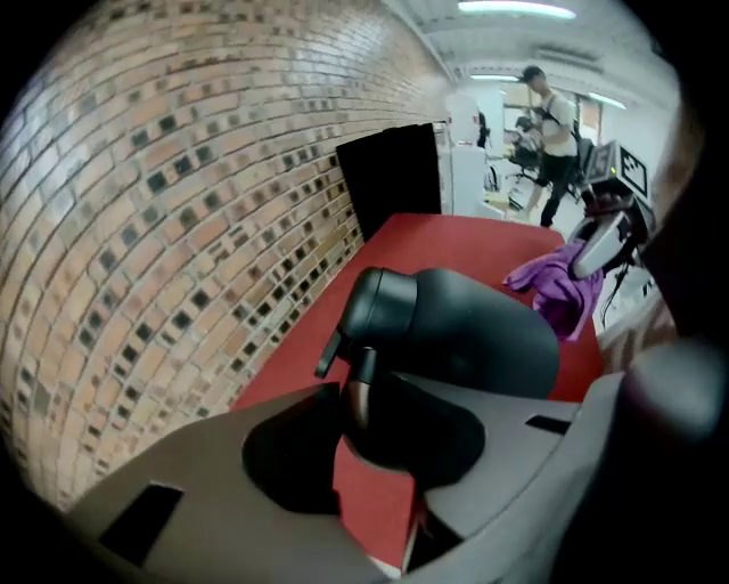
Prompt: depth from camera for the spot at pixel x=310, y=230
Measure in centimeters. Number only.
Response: 65.0

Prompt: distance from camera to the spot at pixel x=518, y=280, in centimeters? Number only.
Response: 25.9

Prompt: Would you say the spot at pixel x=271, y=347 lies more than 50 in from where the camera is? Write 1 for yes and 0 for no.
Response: 0

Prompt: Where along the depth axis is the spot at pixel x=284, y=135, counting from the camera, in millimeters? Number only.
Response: 442

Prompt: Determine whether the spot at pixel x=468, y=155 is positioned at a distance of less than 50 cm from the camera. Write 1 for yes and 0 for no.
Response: 0

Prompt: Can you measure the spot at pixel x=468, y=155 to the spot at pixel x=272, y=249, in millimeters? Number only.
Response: 1650

